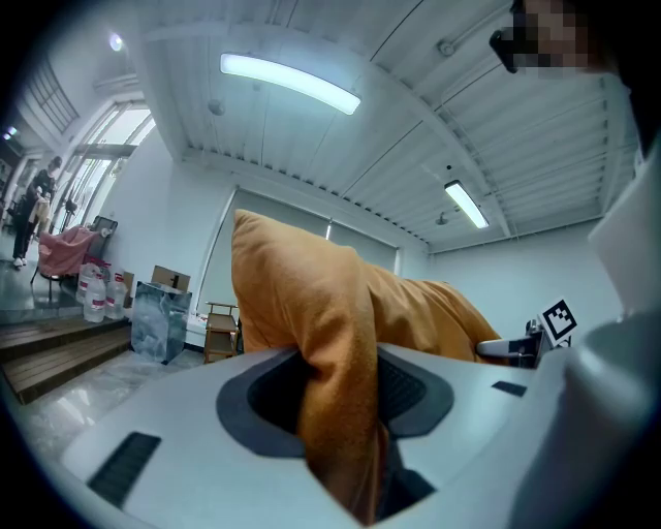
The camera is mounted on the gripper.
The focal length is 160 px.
### Find the distance between the cloth @ <336, 382> and the camera.
0.07 metres

### Quick one: depth of the surface at <317, 205>?
2.66 metres

### Give the depth of the surface at <421, 374> relative to the camera.
0.07 metres

### In three-dimensional space, how far apart are the cloth @ <336, 382> and the surface at <387, 261>?
3.51 metres

### Which object has the greater depth, the surface at <426, 195> or the surface at <353, 340>?
the surface at <426, 195>

### For this image, determine the depth of the surface at <217, 292>.
1.98 metres

### Give an estimate of the distance between the surface at <217, 292> and the surface at <426, 195>.
3.48 metres

### In this picture, how far from the camera is the surface at <387, 261>?
3.35 metres

